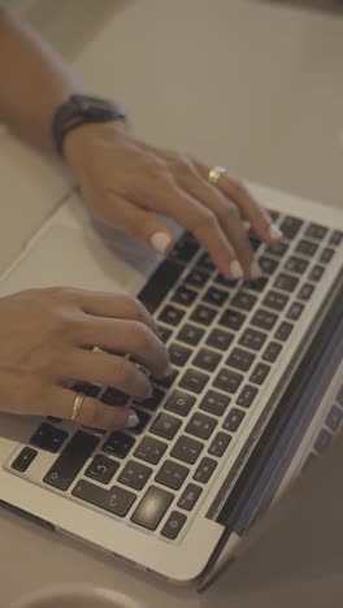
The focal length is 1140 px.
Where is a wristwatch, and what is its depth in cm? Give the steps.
Position in the image: (82, 116)
Edges: (52, 127), (116, 104)
Apparent span = √((116 - 52)² + (127 - 104)²) = 68 px
Real span ≈ 5.2 cm
Distance = focal length × real span / apparent span = 1140 × 5.2 / 68 = 87.2 cm
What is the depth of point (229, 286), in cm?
79.2
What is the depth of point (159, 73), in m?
0.95
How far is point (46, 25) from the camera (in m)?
1.01
